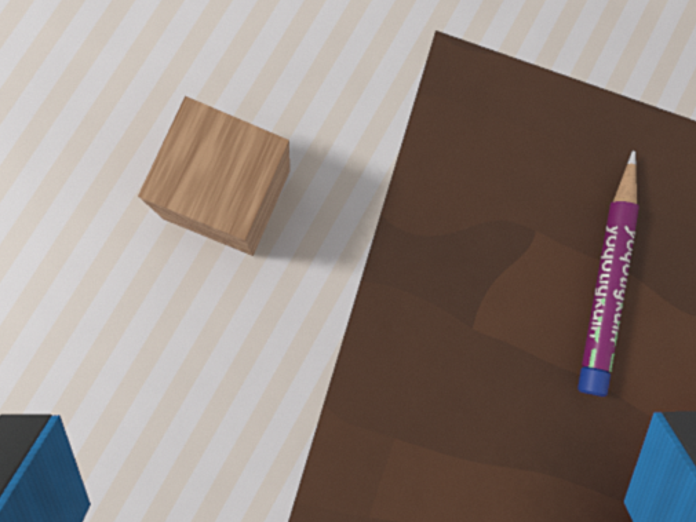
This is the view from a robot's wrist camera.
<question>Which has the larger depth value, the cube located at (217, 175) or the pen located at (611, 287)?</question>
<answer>pen</answer>
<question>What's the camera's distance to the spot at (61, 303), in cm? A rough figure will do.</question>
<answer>22</answer>
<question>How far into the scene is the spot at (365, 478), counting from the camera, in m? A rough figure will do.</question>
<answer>0.22</answer>
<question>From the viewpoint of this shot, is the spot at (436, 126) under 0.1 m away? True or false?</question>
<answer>False</answer>
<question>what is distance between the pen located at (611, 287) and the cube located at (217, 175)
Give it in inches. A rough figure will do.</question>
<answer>6</answer>
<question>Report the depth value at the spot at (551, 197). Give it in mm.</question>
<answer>245</answer>
